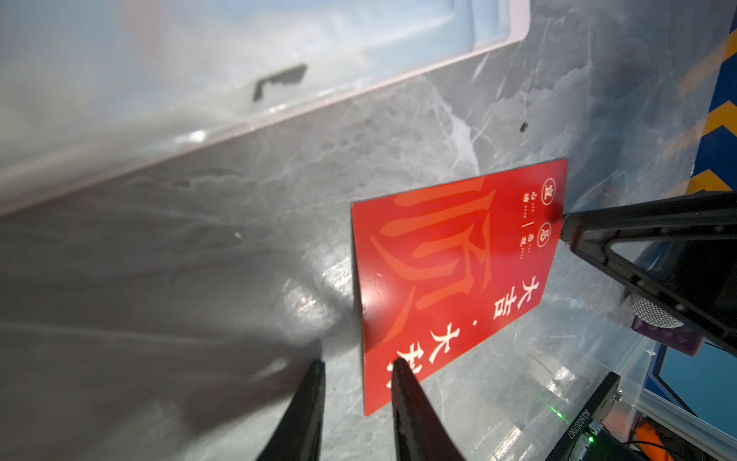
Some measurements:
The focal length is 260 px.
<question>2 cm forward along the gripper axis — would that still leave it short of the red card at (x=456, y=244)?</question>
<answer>yep</answer>
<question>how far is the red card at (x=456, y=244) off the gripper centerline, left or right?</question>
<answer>4.4 cm right</answer>
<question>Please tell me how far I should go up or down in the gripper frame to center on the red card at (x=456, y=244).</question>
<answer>2.8 cm up</answer>
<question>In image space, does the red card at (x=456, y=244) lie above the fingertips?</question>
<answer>yep</answer>
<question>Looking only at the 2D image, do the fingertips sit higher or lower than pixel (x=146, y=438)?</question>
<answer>higher</answer>
